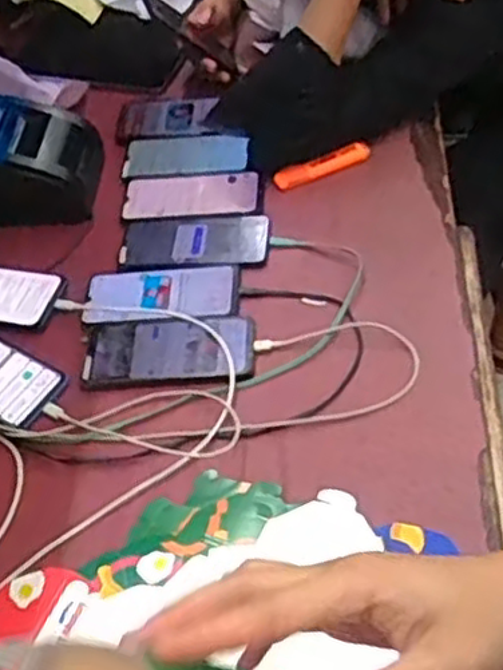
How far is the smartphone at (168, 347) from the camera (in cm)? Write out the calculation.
Edges: (85, 358), (254, 346)
True size across the line of sight ~ 16.9 cm
Apparent size = sqrt((254 - 85)**2 + (358 - 346)**2) = 169 px
Focal length ~ 840 px
Depth = focal length * true size / apparent size = 840 * 16.9 / 169 = 84.0 cm
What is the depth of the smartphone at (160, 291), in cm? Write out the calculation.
Edges: (86, 299), (238, 290)
True size across the line of sight ~ 16.1 cm
Apparent size = sqrt((238 - 86)**2 + (299 - 290)**2) = 152 px
Depth = focal length * true size / apparent size = 840 * 16.1 / 152 = 89.0 cm
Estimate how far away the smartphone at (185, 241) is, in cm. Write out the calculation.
Edges: (122, 243), (269, 240)
True size across the line of sight ~ 16.2 cm
Apparent size = sqrt((269 - 122)**2 + (243 - 240)**2) = 147 px
Depth = focal length * true size / apparent size = 840 * 16.2 / 147 = 92.6 cm
